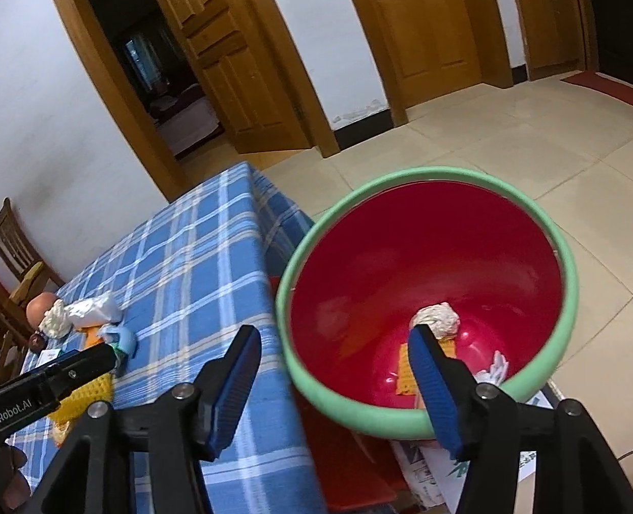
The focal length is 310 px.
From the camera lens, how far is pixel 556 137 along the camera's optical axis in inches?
41.88

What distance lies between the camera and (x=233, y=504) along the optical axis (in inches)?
5.13

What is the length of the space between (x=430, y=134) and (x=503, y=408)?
1.638 m

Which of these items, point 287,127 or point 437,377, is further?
point 287,127

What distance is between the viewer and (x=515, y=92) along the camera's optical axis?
1507mm

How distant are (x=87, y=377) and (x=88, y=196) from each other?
1.794 metres

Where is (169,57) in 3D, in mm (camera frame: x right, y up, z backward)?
(-1963, 2581, -3140)

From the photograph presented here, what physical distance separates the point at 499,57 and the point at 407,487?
7.403 ft

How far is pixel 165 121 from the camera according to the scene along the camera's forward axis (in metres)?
2.958

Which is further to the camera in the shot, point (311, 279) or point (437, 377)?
point (311, 279)

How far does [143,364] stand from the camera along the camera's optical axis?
23.9 centimetres

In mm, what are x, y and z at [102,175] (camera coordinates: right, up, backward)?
(-1189, 438, -1393)

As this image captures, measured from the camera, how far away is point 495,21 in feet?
4.232

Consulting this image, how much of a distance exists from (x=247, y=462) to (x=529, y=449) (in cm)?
14.7

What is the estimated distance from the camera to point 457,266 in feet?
1.153

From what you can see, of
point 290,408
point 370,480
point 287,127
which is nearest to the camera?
point 290,408

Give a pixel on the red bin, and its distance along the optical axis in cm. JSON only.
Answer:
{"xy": [434, 249], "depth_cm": 34.7}

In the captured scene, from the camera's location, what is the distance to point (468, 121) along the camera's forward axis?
1428 millimetres
